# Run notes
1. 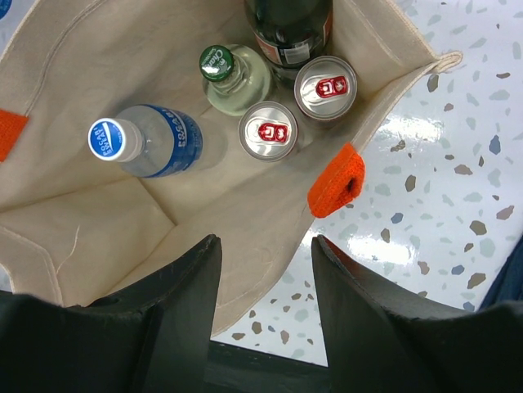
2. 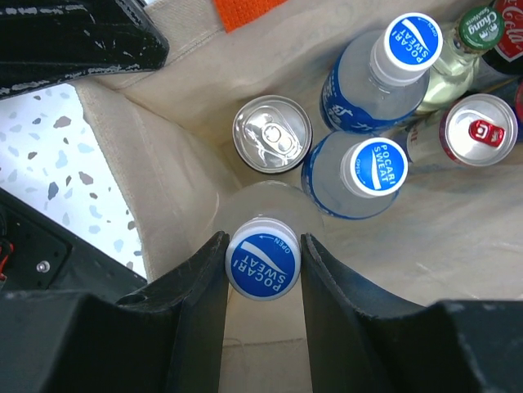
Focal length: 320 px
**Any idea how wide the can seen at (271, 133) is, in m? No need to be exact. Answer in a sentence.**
Side to side, the width of the can seen at (271, 133) is about 0.05 m.

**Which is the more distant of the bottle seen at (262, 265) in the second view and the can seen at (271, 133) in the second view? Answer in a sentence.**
For the bottle seen at (262, 265) in the second view versus the can seen at (271, 133) in the second view, the deeper object is the can.

